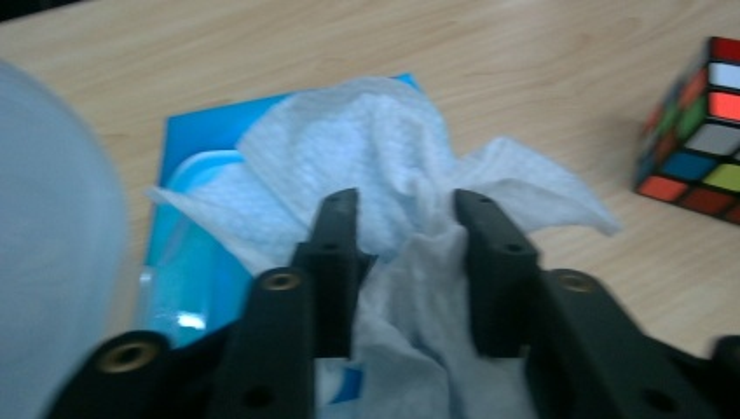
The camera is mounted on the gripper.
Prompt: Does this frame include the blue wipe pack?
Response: Yes

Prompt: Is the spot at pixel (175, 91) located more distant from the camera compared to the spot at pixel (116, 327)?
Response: Yes

